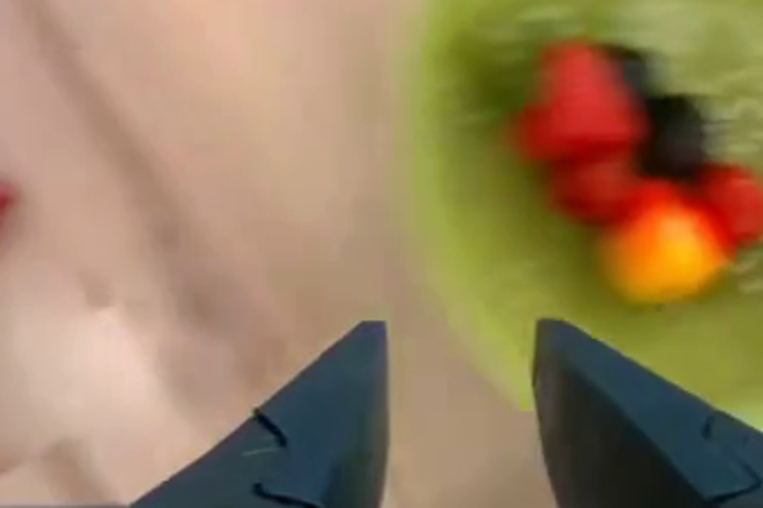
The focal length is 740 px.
What translation, sideways and vertical only, points the jaws at the produce basket at (x=716, y=129)?
Right 8.5 cm; up 0.8 cm.
How far forward must the end effector still travel before its fingertips draw even with the produce basket at (x=716, y=129)?
Around 12.8 cm.
